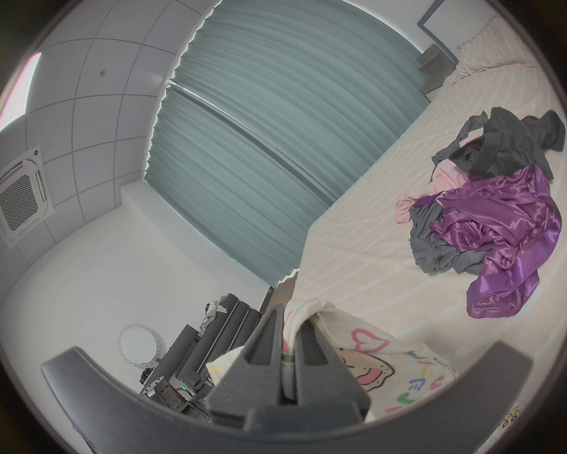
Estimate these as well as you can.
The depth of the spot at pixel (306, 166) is 136.7 centimeters.
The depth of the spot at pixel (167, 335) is 132.3 centimeters.
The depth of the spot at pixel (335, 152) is 125.0 centimeters.
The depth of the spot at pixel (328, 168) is 132.6 centimeters.
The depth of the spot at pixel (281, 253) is 197.3 centimeters.
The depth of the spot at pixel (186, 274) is 195.1 centimeters.
